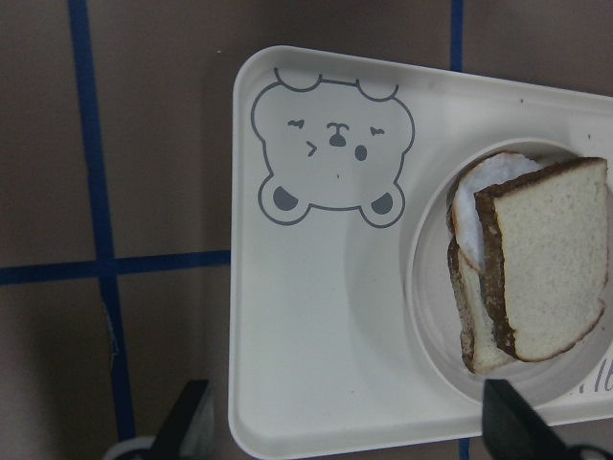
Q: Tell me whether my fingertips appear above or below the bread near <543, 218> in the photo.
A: Below.
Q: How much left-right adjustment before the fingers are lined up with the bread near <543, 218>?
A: Right 14.0 centimeters.
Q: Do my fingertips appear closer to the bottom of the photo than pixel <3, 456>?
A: No.
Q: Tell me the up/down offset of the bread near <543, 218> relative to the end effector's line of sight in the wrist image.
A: Up 5.1 centimeters.
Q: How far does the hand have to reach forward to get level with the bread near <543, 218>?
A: Approximately 13.9 centimeters.
